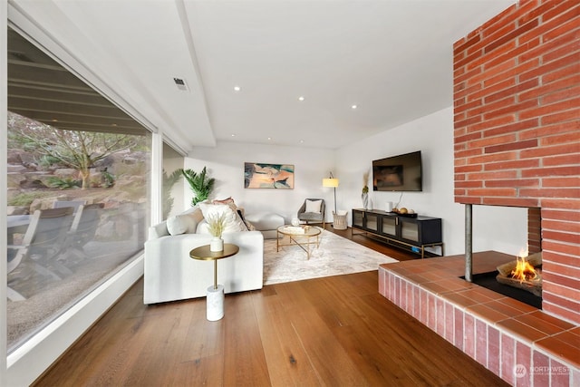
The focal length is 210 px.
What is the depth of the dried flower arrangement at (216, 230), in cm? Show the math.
Opposite edges: (216, 213), (216, 252)
Physical span ≈ 34.5 cm
Apparent span = 252 - 213 = 39 px
Depth = focal length · physical span / apparent span = 210 · 34.5 / 39 = 185.8 cm
